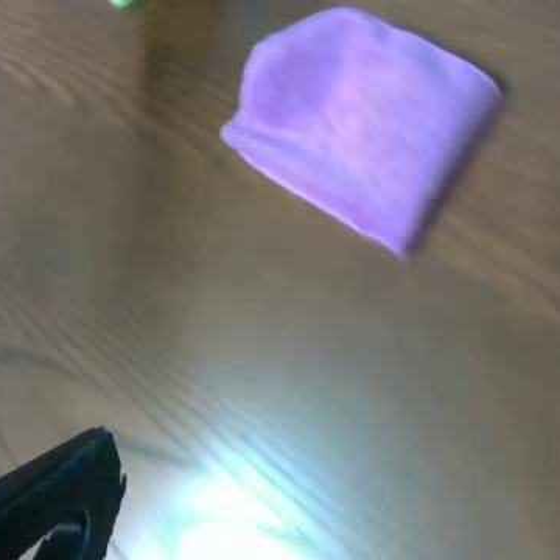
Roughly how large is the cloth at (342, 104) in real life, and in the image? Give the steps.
True size ≈ 15.3 cm
Edges: (252, 51), (454, 171)
Apparent size = sqrt((454 - 252)^2 + (171 - 51)^2) = 235 px
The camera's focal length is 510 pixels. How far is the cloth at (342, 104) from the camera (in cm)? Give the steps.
Distance = focal length * true size / apparent size = 510 * 15.3 / 235 = 33.2 cm
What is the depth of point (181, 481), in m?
0.315
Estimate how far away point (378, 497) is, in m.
0.284
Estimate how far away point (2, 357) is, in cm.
37.8
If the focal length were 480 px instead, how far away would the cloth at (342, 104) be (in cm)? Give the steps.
Distance = focal length * true size / apparent size = 480 * 15.3 / 235 = 31.3 cm
